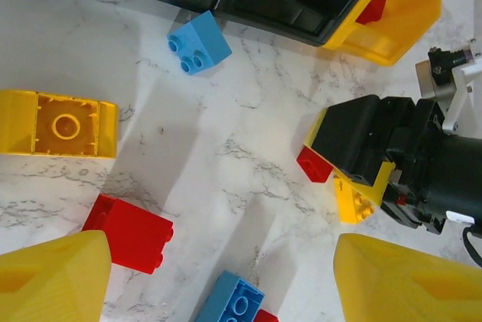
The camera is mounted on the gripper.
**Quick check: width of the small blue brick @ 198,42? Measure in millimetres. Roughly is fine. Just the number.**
36

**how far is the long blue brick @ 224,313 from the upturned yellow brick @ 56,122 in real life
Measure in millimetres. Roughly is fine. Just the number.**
169

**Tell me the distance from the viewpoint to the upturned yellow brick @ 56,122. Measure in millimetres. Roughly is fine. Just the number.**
168

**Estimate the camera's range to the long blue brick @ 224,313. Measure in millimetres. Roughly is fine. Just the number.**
233

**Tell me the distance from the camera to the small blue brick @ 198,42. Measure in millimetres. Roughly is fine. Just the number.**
210

